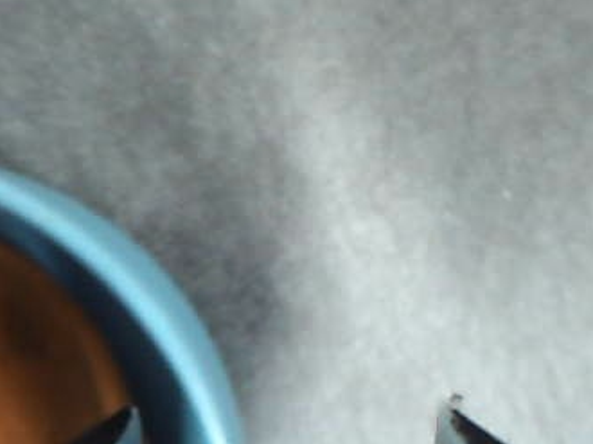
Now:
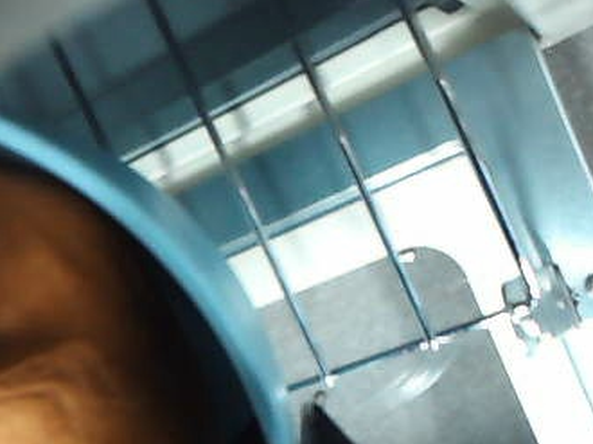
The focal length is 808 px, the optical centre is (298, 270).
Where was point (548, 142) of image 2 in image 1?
out of view
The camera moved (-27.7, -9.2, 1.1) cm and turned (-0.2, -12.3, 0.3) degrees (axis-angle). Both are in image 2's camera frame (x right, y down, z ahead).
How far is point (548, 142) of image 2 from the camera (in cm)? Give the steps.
Match in image 1: out of view, so can't triangulate
Estimated depth ~ 18.0 cm
